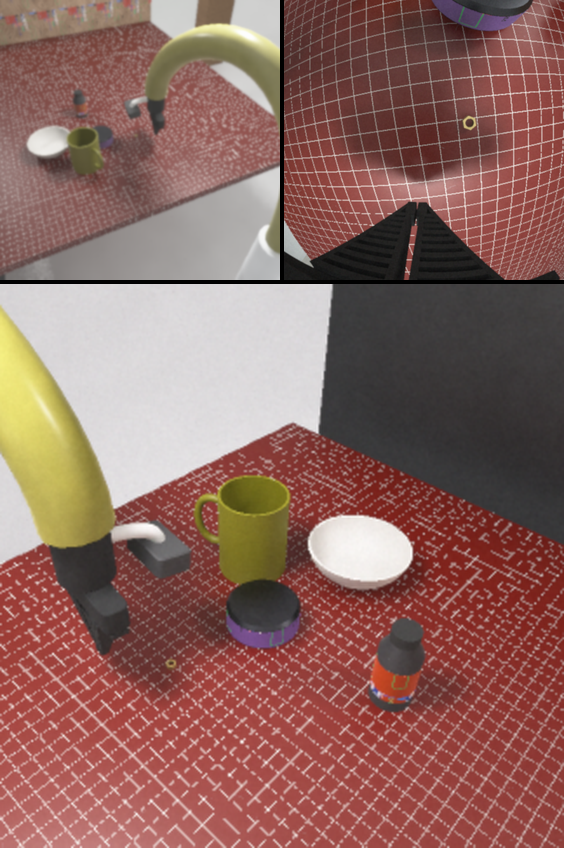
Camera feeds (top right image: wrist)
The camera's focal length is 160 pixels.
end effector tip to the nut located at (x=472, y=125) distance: 72mm
